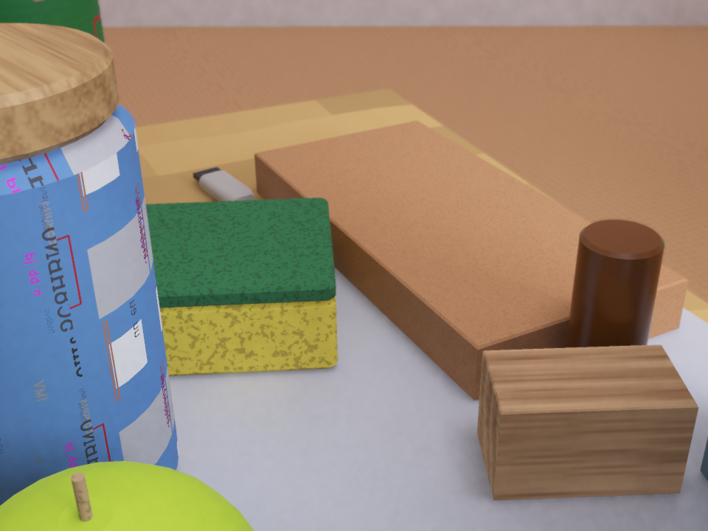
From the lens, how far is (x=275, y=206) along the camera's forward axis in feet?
1.214

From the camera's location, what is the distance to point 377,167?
435mm

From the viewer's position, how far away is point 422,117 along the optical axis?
1.859 ft

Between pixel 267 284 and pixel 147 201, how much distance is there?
171mm

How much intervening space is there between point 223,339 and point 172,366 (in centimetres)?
2.1

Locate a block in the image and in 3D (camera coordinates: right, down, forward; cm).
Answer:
(583, 422), at (6.5, 4.4, 25.9)

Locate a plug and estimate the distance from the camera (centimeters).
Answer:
(223, 185), 46.1 centimeters

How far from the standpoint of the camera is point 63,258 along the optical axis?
0.695 ft

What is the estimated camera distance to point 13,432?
0.225 meters

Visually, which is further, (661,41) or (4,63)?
(661,41)

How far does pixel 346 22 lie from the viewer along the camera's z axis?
3356 millimetres

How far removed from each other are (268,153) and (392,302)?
134 mm

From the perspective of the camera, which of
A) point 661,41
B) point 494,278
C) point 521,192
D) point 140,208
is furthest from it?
point 661,41

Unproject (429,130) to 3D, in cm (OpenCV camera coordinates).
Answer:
(3.9, -7.0, 47.7)

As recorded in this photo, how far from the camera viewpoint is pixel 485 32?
3.263 meters

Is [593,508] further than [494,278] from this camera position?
No

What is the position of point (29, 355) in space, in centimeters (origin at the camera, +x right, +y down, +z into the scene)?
(-7.7, 2.1, 21.7)

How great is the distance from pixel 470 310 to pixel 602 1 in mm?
3231

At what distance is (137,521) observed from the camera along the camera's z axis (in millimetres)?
177
